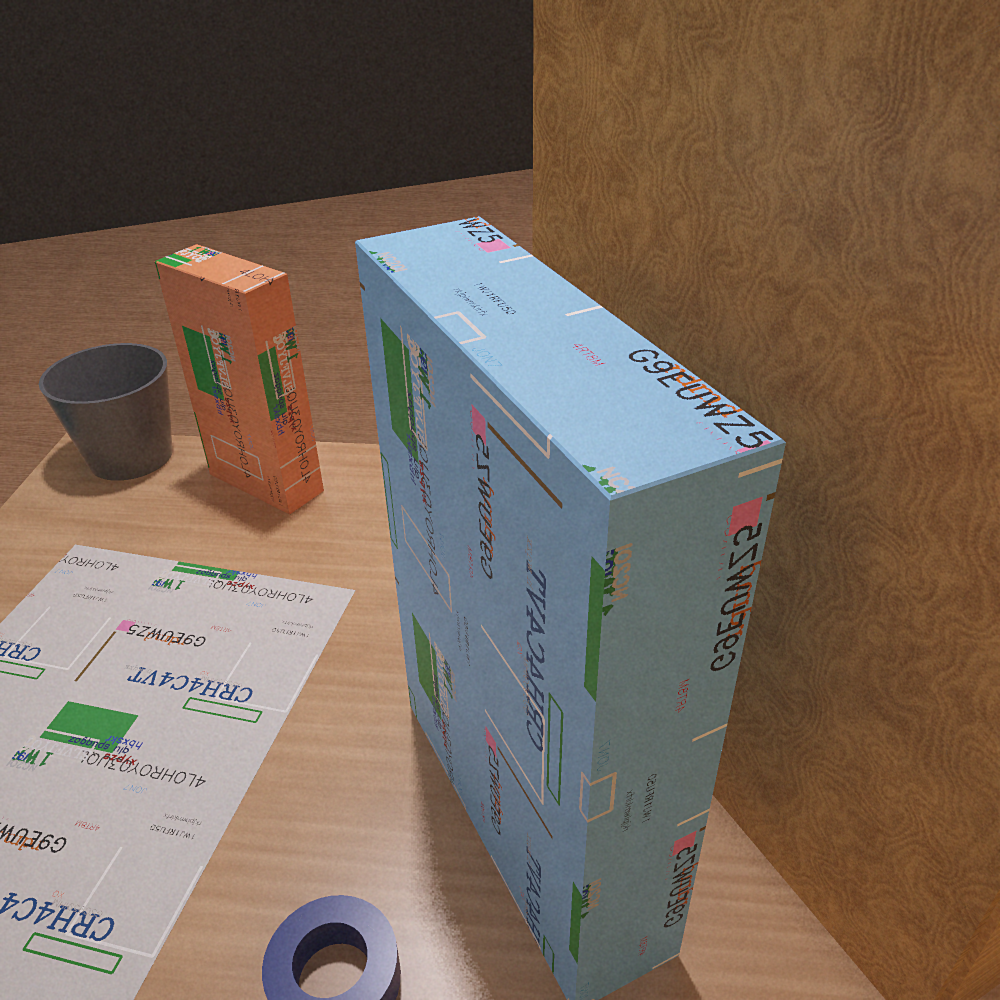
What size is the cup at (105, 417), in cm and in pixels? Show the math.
Physical size ≈ 10.7 cm
Opposite edges: (101, 345), (109, 479)
Size in pixels = √((109 − 101)² + (479 − 345)²) = 134 px
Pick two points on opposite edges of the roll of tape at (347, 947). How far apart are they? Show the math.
Physical size ≈ 5.6 cm
Opposite edges: (267, 947), (396, 947)
Size in pixels = 396 − 267 = 129 px
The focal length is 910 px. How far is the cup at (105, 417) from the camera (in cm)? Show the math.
Depth = focal length × physical size / size in pixels = 910 × 10.7 / 134 = 72.7 cm
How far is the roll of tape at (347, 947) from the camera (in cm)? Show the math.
Depth = focal length × physical size / size in pixels = 910 × 5.6 / 129 = 39.5 cm
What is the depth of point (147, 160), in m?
2.87
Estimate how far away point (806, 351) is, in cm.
31.3
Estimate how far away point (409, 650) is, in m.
0.48
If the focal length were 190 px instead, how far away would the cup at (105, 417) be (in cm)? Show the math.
Depth = focal length × physical size / size in pixels = 190 × 10.7 / 134 = 15.2 cm
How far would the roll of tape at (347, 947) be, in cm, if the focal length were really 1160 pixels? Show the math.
Depth = focal length × physical size / size in pixels = 1160 × 5.6 / 129 = 50.4 cm
